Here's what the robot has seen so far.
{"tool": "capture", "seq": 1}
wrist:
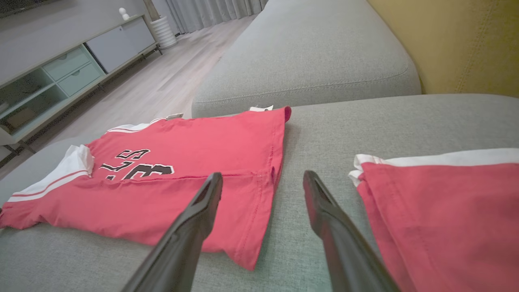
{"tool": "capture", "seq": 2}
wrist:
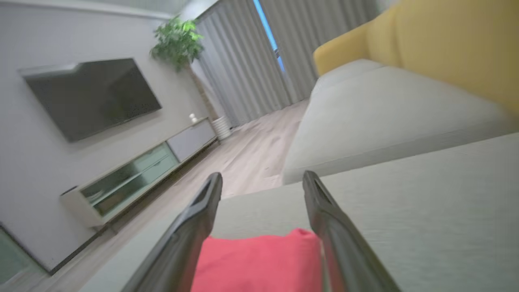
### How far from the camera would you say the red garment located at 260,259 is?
The depth at the red garment located at 260,259 is 20.2 cm.

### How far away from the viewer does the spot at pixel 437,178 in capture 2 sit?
From the lens, the spot at pixel 437,178 in capture 2 is about 26.2 cm away.

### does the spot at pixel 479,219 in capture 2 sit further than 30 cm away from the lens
no

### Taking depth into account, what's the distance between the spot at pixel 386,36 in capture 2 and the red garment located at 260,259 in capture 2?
A string stretched from the spot at pixel 386,36 in capture 2 to the red garment located at 260,259 in capture 2 would measure 166.6 cm.

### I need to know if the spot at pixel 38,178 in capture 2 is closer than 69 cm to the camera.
no

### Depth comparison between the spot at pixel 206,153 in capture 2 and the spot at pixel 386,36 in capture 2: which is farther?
Looking at the spot at pixel 206,153 in capture 2 and the spot at pixel 386,36 in capture 2, the one further back is the spot at pixel 206,153 in capture 2.

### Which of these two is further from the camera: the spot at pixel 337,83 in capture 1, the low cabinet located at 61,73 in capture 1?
Of the spot at pixel 337,83 in capture 1 and the low cabinet located at 61,73 in capture 1, the one farther from the camera is the low cabinet located at 61,73 in capture 1.

